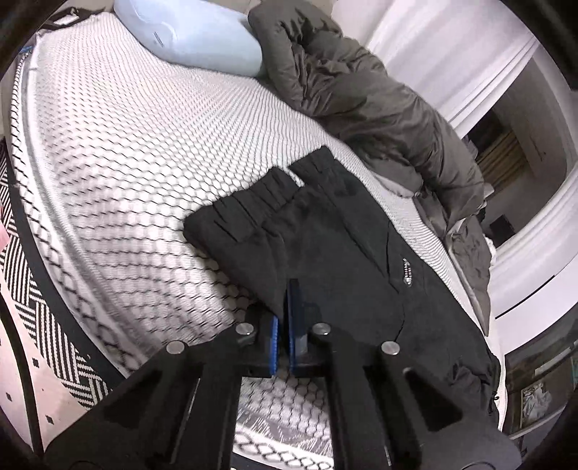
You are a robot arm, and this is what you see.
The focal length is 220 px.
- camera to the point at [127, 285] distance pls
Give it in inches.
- Somewhere near 3.7 in.
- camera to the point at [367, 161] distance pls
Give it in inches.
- Somewhere near 23.9 in.
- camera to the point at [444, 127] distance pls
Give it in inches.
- Somewhere near 24.6 in.
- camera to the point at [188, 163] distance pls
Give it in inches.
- Somewhere near 6.6 in.
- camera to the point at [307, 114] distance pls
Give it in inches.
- Somewhere near 21.2 in.
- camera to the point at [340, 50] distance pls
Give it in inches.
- Somewhere near 19.5 in.
